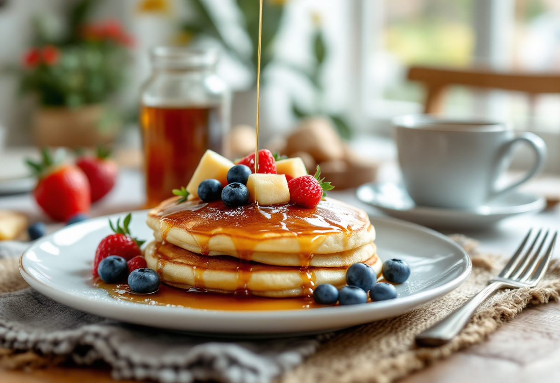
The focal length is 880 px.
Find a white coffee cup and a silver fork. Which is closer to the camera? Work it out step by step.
White coffee cup: pixel (458, 159), depth: about 64.8 cm
Silver fork: pixel (505, 279), depth: about 50.8 cm
Comparison: 50.8 < 64.8
Closer: silver fork
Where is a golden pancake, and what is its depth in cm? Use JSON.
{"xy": [240, 272], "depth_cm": 47.0}
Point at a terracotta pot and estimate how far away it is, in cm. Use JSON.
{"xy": [73, 127], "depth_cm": 122.8}
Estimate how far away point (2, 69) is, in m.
1.322
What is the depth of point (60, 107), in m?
1.240
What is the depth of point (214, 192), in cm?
51.6
